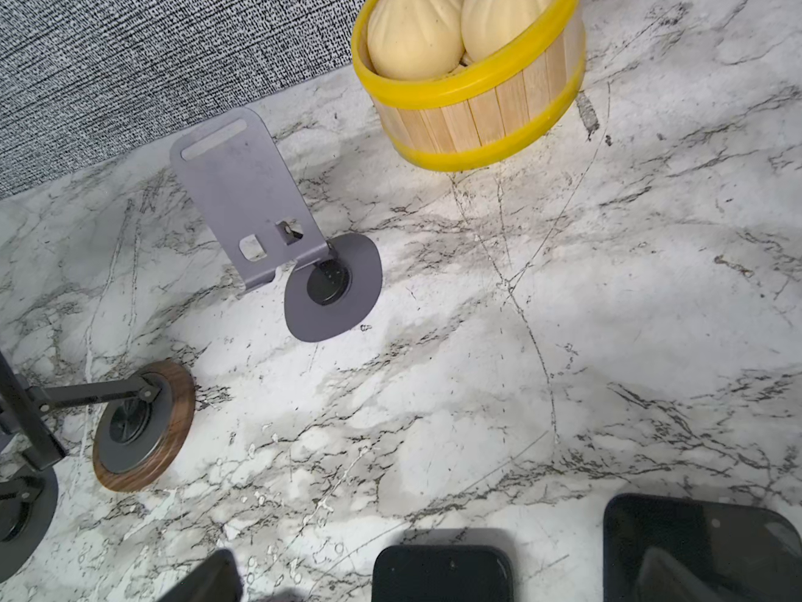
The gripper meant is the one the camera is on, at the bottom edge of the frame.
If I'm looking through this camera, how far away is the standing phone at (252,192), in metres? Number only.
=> 0.232
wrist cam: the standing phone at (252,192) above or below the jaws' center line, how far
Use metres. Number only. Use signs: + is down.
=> -0.056
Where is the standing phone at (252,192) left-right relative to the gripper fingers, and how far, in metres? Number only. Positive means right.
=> -0.110
